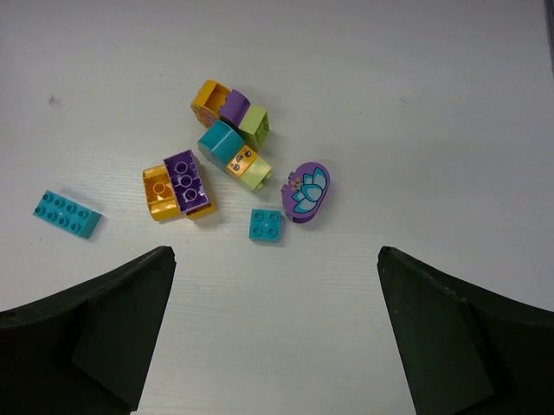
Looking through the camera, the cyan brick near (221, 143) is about 0.34 meters away.
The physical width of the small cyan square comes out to 0.03 meters.
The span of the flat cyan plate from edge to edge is 0.03 meters.
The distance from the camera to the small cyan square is 0.36 meters.
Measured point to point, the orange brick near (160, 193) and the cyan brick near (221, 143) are 0.09 meters apart.
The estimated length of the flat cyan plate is 0.07 meters.
